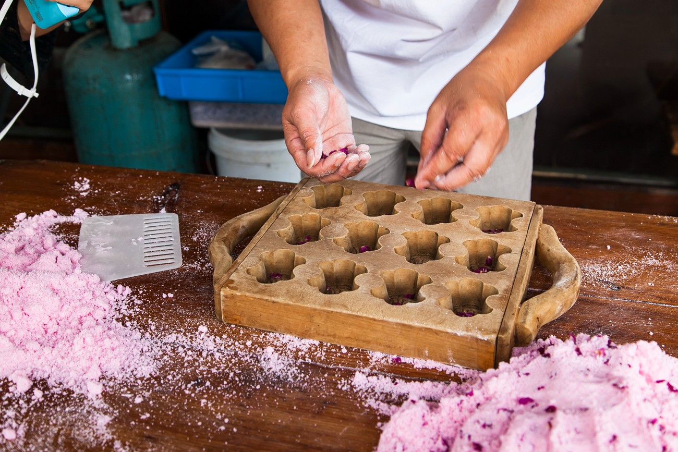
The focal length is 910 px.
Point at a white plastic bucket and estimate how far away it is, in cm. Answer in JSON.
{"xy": [252, 155], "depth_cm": 198.6}
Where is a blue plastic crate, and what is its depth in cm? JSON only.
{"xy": [219, 80], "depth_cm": 194.0}
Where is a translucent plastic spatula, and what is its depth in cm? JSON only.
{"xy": [129, 244], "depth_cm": 129.1}
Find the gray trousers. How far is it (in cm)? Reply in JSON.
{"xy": [493, 182], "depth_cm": 147.1}
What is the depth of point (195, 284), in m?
1.23
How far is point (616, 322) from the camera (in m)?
1.17
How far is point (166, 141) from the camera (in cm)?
208.7
